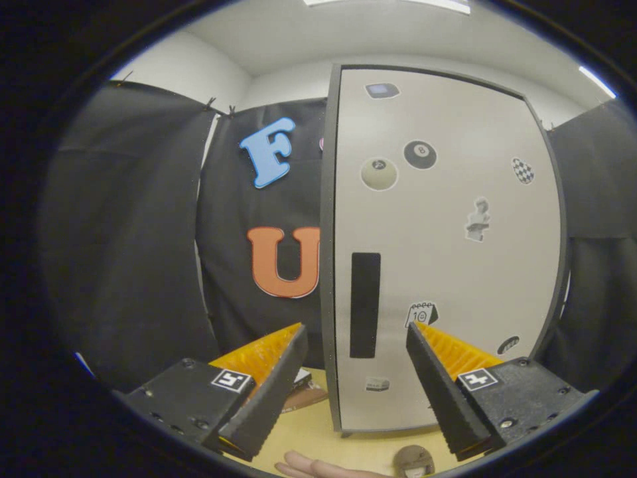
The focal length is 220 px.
The distance between the lens and point x=279, y=275 is 91 cm.
The distance between the lens and point x=316, y=236 is 86 cm.
The distance between the lens and point x=447, y=238 is 22 cm.
